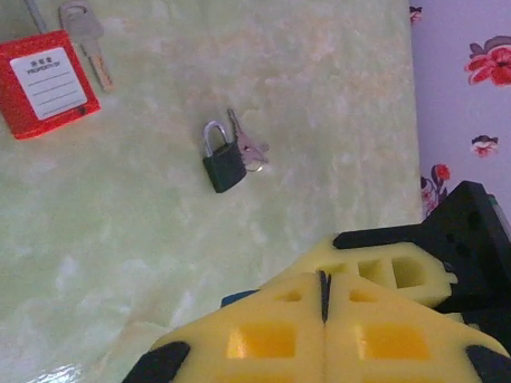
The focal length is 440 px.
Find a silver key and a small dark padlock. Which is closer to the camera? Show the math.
Silver key: pixel (78, 19), depth ≈ 25.0 cm
Small dark padlock: pixel (225, 166), depth ≈ 32.7 cm
Compare the depths: 25.0 < 32.7
Closer: silver key
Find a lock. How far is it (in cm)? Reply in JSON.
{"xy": [34, 75], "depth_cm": 20.9}
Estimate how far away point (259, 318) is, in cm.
7.1
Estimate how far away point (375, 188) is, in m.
0.571
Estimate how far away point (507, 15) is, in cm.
72.2
